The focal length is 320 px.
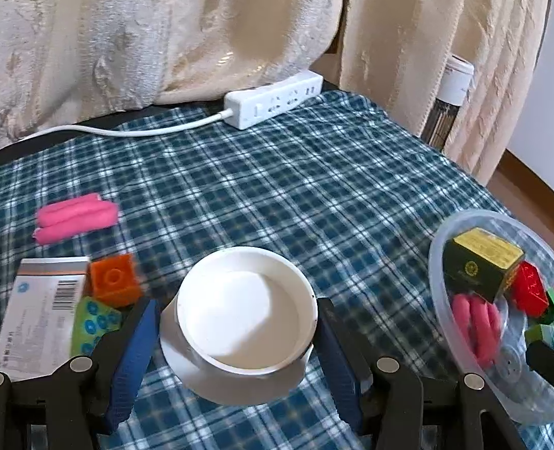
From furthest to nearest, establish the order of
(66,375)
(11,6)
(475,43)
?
1. (475,43)
2. (11,6)
3. (66,375)

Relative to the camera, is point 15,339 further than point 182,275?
No

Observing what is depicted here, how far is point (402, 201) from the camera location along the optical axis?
322 millimetres

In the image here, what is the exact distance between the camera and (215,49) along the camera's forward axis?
1.285ft

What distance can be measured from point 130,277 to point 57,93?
285 mm

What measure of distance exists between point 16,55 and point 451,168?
0.590 m

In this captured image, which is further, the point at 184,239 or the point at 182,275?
the point at 184,239

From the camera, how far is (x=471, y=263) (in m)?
0.226

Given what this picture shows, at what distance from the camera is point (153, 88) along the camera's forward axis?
350 mm

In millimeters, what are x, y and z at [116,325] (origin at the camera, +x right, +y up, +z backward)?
(-103, -67, -179)

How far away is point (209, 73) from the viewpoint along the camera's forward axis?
39.2 cm

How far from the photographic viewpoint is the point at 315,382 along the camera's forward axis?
18.5cm

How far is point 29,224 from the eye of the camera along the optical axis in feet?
0.769

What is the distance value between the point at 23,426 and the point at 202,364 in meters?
0.061

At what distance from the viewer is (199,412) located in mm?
160

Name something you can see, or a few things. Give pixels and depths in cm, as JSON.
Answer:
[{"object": "white power strip", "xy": [272, 104], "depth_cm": 40.7}, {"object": "barcode", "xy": [65, 295], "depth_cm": 17.7}, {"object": "orange brick", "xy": [114, 280], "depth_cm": 19.8}, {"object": "white cup", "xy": [244, 313], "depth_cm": 10.7}, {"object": "worktop", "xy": [283, 181], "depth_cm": 32.1}]

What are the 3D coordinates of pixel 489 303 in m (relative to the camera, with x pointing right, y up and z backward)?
(0.179, -0.064, -0.212)

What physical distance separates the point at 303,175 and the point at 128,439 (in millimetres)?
287
